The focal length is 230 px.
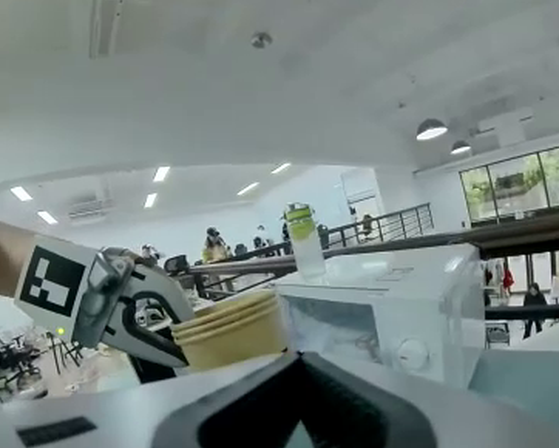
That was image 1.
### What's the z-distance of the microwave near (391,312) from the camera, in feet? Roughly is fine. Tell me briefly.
Maybe 1 ft.

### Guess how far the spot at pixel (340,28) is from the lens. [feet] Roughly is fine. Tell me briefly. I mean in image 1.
The depth is 8 ft.

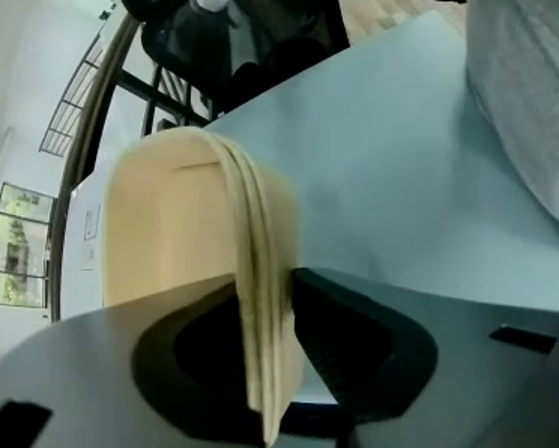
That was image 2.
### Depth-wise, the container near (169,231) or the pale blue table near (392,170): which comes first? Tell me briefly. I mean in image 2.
I'd say the container.

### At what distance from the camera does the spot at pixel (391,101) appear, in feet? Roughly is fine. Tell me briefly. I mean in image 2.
Roughly 1 ft from the viewpoint.

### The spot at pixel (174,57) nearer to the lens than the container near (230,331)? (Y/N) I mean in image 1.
N

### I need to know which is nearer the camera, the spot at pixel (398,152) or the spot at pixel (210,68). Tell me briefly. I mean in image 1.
The spot at pixel (210,68).

